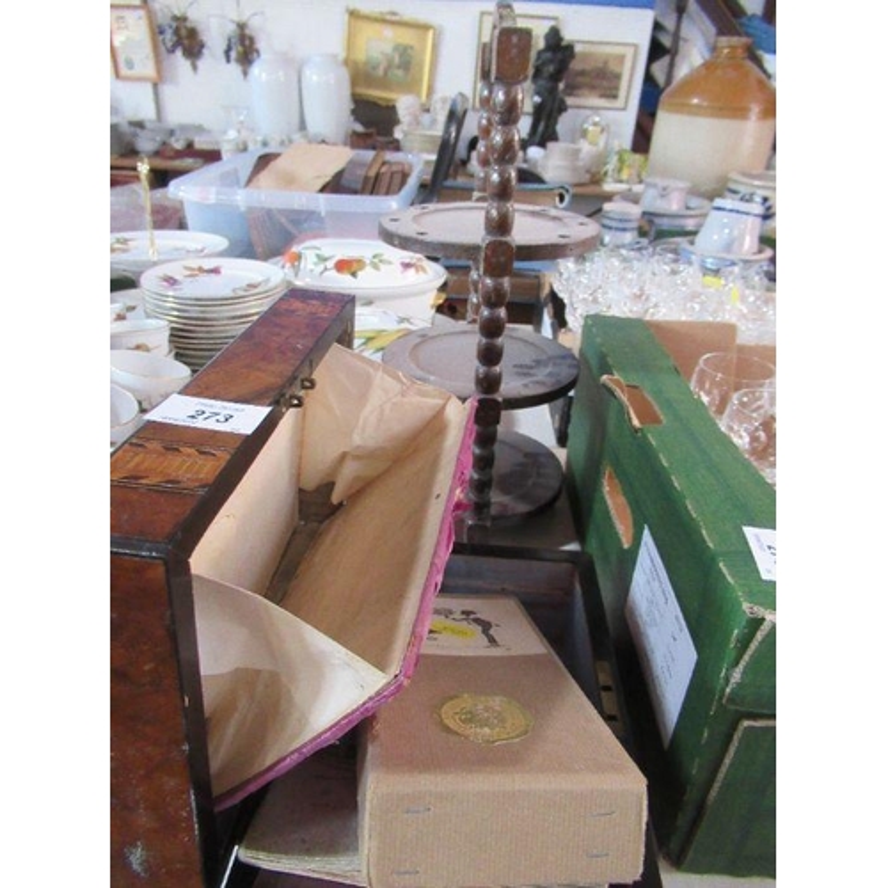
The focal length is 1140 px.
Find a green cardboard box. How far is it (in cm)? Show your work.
Location: (684, 588)
Opposite edges: (631, 322), (737, 871)
Size in pixels = sqrt((737 - 631)**2 + (871 - 322)**2) = 559 px
Real size ~ 32.8 cm
Distance from the camera = focal length * real size / size in pixels = 1140 * 32.8 / 559 = 66.9 cm
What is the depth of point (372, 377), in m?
0.744
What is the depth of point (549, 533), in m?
0.859
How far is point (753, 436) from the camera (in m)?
0.853
